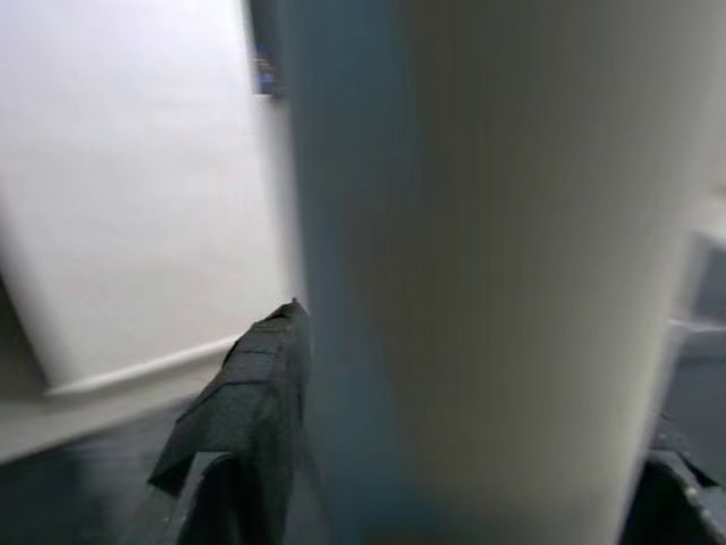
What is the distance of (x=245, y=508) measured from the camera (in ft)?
0.204

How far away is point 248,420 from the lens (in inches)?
2.48

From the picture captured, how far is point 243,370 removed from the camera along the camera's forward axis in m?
0.072

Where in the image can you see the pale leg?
(499, 250)

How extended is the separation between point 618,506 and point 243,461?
1.99 inches

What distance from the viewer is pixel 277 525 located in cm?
6.8

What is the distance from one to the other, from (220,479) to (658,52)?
6.8 cm

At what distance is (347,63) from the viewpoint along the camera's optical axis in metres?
0.047

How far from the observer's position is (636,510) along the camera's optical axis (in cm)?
6.2

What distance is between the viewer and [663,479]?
0.198 feet

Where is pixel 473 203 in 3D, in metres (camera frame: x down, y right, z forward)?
(-0.007, 0.011, 0.048)

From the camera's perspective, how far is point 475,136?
4.6 centimetres

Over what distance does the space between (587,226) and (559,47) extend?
18 mm

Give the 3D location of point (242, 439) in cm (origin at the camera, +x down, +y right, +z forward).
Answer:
(2.3, -1.7, 6.1)

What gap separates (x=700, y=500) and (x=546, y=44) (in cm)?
5.7
